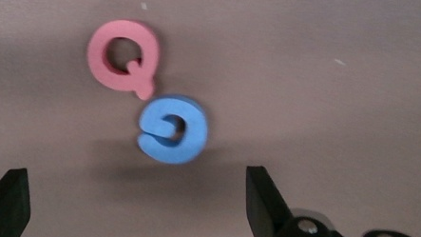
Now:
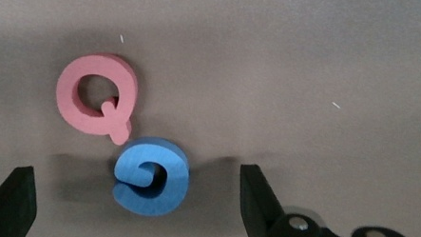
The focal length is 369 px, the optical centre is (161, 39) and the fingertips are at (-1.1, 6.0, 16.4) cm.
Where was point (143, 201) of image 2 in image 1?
[166, 150]
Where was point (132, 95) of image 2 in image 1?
[155, 55]
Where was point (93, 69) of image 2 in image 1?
[120, 32]
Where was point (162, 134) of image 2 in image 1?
[183, 91]
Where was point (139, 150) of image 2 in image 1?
[161, 104]
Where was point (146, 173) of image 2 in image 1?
[169, 125]
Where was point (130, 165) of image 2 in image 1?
[154, 117]
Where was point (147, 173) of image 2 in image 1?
[170, 125]
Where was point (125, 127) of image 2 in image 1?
[149, 83]
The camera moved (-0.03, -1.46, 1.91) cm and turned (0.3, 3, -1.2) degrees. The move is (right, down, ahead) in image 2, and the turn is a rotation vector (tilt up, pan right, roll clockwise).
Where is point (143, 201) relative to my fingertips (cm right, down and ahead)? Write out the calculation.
In image 1: (166, 150)
Lens distortion: small
Without the rotation = (166, 150) rotated by (-0.3, -3, 1.2) degrees = (144, 152)
Parallax in y = 152 - 201 = -49 px
Pixels from centre = 152 - 39 = 113 px
Depth = (focal length * move down - pixels from centre * move ahead) / parallax = (369 * (-1.46) - 113 * 1.91) / (-49) = (-538.74 - 215.83) / (-49) = -754.57 / (-49) = 15.4 cm
Right of the camera = (x - centre x) * depth / focal length = (143 - 161) * 15.4 / 369 = -0.8 cm
Down from the camera = (y - centre y) * depth / focal length = (201 - 39) * 15.4 / 369 = 6.8 cm
From the fingertips = (right, down, depth) - fingertips = (-0.8, 6.8, 15.4) - (-1.1, 6.0, 16.4) = (0.3, 0.8, -1.0) cm
Would closing now pinch that exact spot? yes
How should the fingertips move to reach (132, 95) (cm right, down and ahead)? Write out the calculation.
In image 1: (155, 55)
Lens distortion: small
Without the rotation = (155, 55) rotated by (-0.3, -3, 1.2) degrees = (135, 57)
Parallax in y = 57 - 95 = -38 px
Pixels from centre = 57 - 39 = 18 px
Depth = (focal length * move down - pixels from centre * move ahead) / parallax = (369 * (-1.46) - 18 * 1.91) / (-38) = (-538.74 - 34.38) / (-38) = -573.12 / (-38) = 15.1 cm
Right of the camera = (x - centre x) * depth / focal length = (132 - 161) * 15.1 / 369 = -1.2 cm
Down from the camera = (y - centre y) * depth / focal length = (95 - 39) * 15.1 / 369 = 2.3 cm
From the fingertips = (right, down, depth) - fingertips = (-1.2, 2.3, 15.1) - (-1.1, 6.0, 16.4) = (-0.1, -3.7, -1.3) cm
Would closing now pinch that exact spot? no
